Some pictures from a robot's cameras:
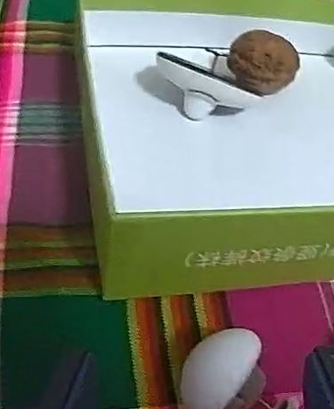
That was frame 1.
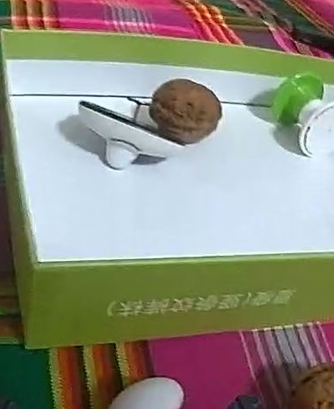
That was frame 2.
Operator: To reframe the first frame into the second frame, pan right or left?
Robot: right
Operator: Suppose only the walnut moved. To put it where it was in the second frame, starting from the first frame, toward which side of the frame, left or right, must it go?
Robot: left
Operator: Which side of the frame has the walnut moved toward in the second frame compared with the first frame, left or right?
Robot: left
